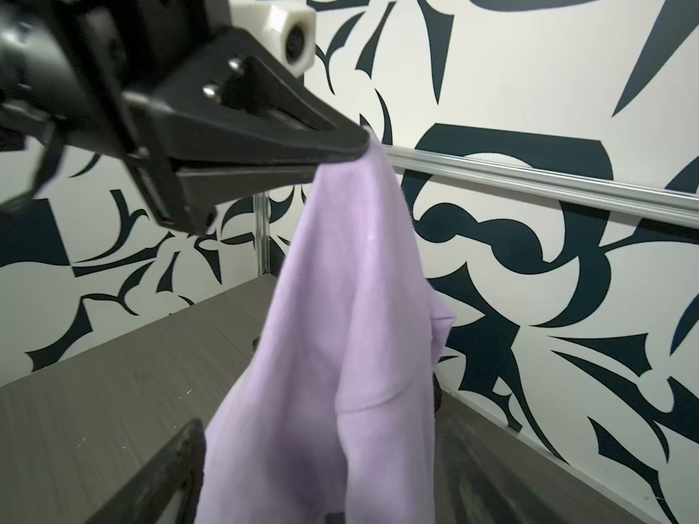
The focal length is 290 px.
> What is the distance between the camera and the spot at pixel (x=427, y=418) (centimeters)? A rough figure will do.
13 cm
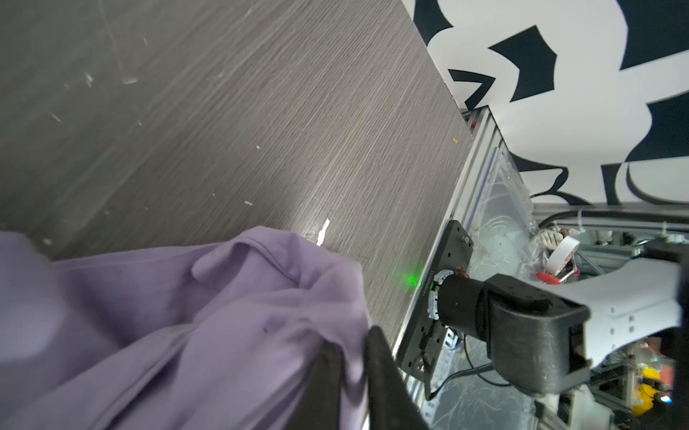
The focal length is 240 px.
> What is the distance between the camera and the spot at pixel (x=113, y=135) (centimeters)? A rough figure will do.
14 cm
